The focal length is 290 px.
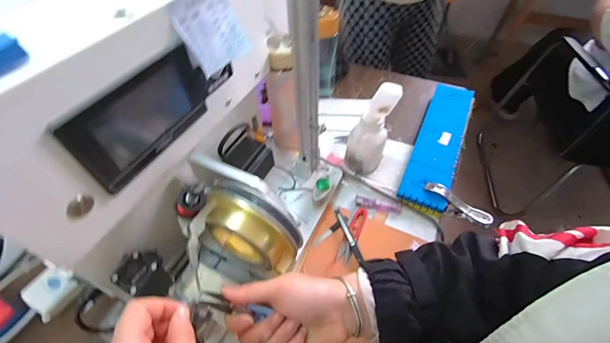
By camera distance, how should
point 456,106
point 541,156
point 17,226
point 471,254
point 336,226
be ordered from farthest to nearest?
point 541,156 → point 456,106 → point 336,226 → point 471,254 → point 17,226

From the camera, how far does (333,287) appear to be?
0.954ft

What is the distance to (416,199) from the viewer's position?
0.50 meters

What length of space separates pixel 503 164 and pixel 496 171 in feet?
0.23

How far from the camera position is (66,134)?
0.22 m

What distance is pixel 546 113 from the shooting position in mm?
1191

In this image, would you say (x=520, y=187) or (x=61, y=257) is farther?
(x=520, y=187)

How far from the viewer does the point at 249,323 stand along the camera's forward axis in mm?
268

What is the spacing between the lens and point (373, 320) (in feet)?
0.95

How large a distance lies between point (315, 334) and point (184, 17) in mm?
328

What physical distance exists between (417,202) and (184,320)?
1.296ft

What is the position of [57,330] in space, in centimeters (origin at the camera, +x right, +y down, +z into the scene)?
(-33.0, 21.2, 38.7)

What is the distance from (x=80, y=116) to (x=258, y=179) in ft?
0.51

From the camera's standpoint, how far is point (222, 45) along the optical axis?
1.052ft

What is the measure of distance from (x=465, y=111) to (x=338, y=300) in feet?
1.74

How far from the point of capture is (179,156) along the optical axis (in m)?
0.39

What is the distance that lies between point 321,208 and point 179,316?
286 mm

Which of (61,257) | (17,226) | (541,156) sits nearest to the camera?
(17,226)

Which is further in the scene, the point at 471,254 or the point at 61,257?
the point at 471,254

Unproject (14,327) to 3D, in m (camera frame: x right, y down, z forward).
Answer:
(-0.414, 0.222, 0.414)

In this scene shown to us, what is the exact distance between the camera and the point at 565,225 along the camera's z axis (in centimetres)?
122.9

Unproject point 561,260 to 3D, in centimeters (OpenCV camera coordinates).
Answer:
(22.4, 7.7, 25.4)

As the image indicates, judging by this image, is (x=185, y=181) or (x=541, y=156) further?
(x=541, y=156)
